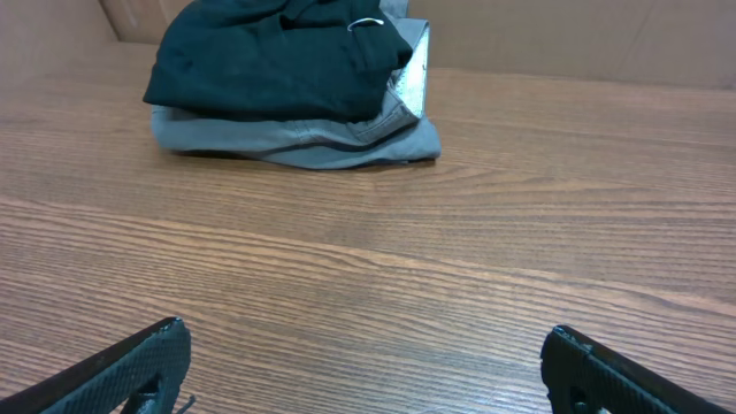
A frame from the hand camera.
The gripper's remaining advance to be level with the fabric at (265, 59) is 28 cm.
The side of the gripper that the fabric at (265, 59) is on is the left.
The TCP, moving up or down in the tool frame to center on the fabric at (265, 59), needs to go 5 cm up.
